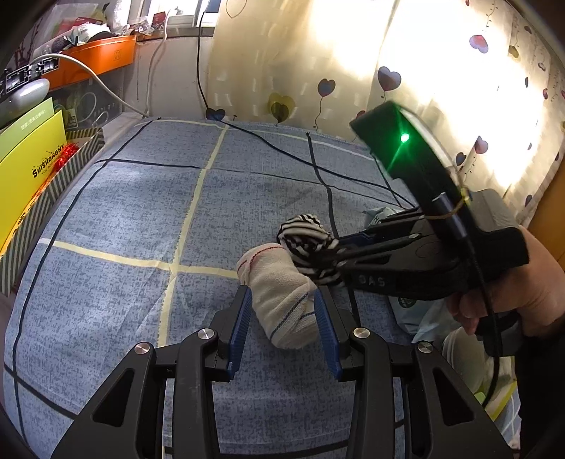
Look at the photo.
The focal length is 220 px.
The point at (97, 260) appears at a camera distance of 15 cm.
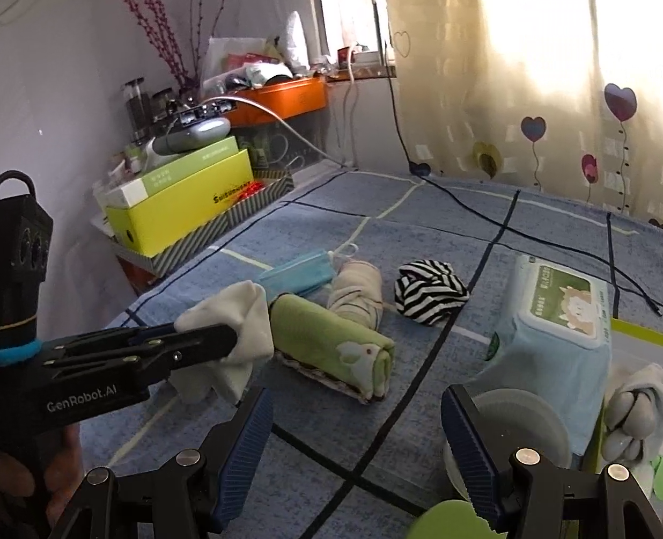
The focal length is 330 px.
The point at (448, 346) appears at a camera distance of 26 cm.
